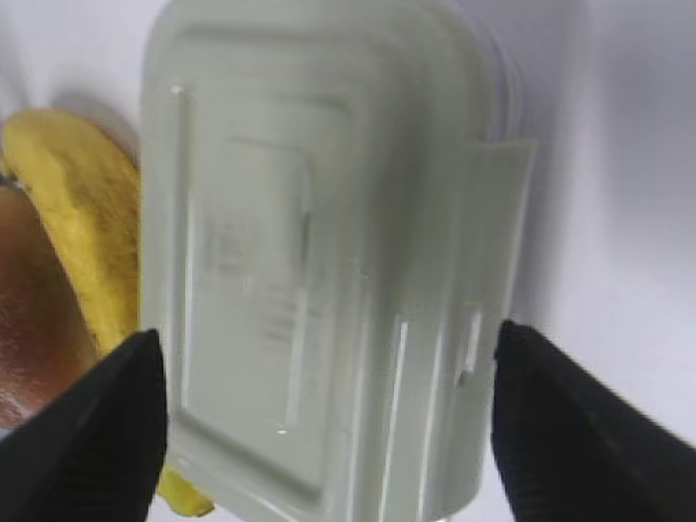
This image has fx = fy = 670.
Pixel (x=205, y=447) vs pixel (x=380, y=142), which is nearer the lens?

It looks like pixel (x=380, y=142) is nearer.

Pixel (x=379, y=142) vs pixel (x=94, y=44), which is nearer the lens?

It looks like pixel (x=379, y=142) is nearer.

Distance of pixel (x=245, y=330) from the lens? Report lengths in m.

Approximately 0.171 m.

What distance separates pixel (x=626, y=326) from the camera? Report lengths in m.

Pixel (x=626, y=326) sits about 0.172 m away.

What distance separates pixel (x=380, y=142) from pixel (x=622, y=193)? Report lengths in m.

It's about 0.067 m.

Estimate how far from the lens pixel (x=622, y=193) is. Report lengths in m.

It's 0.165 m away.

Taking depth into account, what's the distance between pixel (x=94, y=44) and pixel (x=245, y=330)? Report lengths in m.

0.173 m

